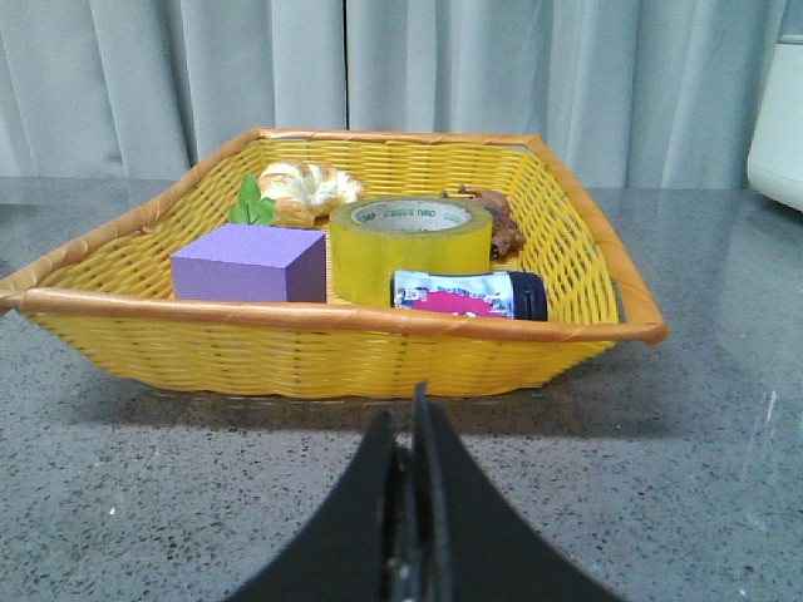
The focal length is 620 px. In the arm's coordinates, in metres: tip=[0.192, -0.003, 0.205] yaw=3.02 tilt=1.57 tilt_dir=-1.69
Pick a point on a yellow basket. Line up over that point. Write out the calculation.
Yellow basket: at (340, 343)
Where the gripper would land: below the image
Offset right in the image ≈ -0.029 m
Offset up in the image ≈ 0.139 m
Image right, in the arm's axes = (cos(yaw), sin(yaw)) = (cos(3.02), sin(3.02)) = (-0.993, 0.121)
Image up, in the arm's axes = (-sin(yaw), cos(yaw)) = (-0.121, -0.993)
Move = offset right × image right + offset up × image up = -0.029 × (-0.993, 0.121) + 0.139 × (-0.121, -0.993) = (0.012, -0.142) m
Target = tip + move = (0.192, -0.003) + (0.012, -0.142) = (0.204, -0.145) m
Length of the move = √(0.012² + (-0.142)²) = 0.143 m
Lined up before the move (within 0.02 m)? 0.143 ≥ 0.02, so no
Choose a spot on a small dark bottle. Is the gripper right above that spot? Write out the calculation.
Small dark bottle: at (471, 295)
Where the gripper would land: below the image
Offset right in the image ≈ 0.031 m
Offset up in the image ≈ 0.190 m
Image right, in the arm's axes = (cos(yaw), sin(yaw)) = (cos(3.02), sin(3.02)) = (-0.993, 0.121)
Image up, in the arm's axes = (-sin(yaw), cos(yaw)) = (-0.121, -0.993)
Move = offset right × image right + offset up × image up = 0.031 × (-0.993, 0.121) + 0.190 × (-0.121, -0.993) = (-0.054, -0.185) m
Target = tip + move = (0.192, -0.003) + (-0.054, -0.185) = (0.138, -0.188) m
Length of the move = √((-0.054)² + (-0.185)²) = 0.193 m
Lined up (within 0.02 m)? 0.193 ≥ 0.02, so no
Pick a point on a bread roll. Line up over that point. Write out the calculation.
Bread roll: at (308, 187)
Where the gripper would land: below the image
Offset right in the image ≈ -0.084 m
Offset up in the image ≈ 0.429 m
Image right, in the arm's axes = (cos(yaw), sin(yaw)) = (cos(3.02), sin(3.02)) = (-0.993, 0.121)
Image up, in the arm's axes = (-sin(yaw), cos(yaw)) = (-0.121, -0.993)
Move = offset right × image right + offset up × image up = -0.084 × (-0.993, 0.121) + 0.429 × (-0.121, -0.993) = (0.032, -0.436) m
Target = tip + move = (0.192, -0.003) + (0.032, -0.436) = (0.224, -0.439) m
Length of the move = √(0.032² + (-0.436)²) = 0.437 m
Lined up before the move (within 0.02 m)? 0.437 ≥ 0.02, so no
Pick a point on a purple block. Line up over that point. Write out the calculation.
Purple block: at (249, 264)
Where the gripper would land: below the image
Offset right in the image ≈ -0.076 m
Offset up in the image ≈ 0.181 m
Image right, in the arm's axes = (cos(yaw), sin(yaw)) = (cos(3.02), sin(3.02)) = (-0.993, 0.121)
Image up, in the arm's axes = (-sin(yaw), cos(yaw)) = (-0.121, -0.993)
Move = offset right × image right + offset up × image up = -0.076 × (-0.993, 0.121) + 0.181 × (-0.121, -0.993) = (0.054, -0.189) m
Target = tip + move = (0.192, -0.003) + (0.054, -0.189) = (0.246, -0.192) m
Length of the move = √(0.054² + (-0.189)²) = 0.197 m
Lined up before the move (within 0.02 m)? 0.197 ≥ 0.02, so no
